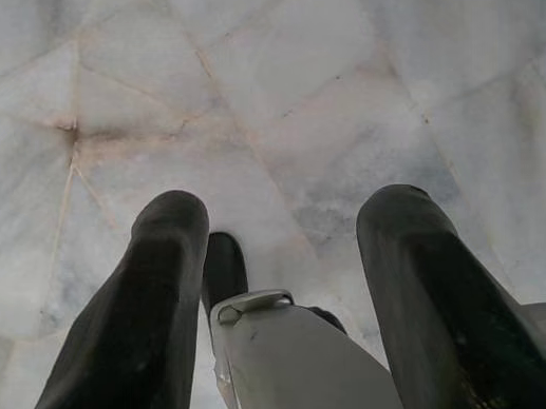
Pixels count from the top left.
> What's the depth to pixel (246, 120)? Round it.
Around 60 cm.
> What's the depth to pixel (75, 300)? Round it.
Around 59 cm.
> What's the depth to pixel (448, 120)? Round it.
Around 64 cm.
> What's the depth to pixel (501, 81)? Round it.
Around 65 cm.
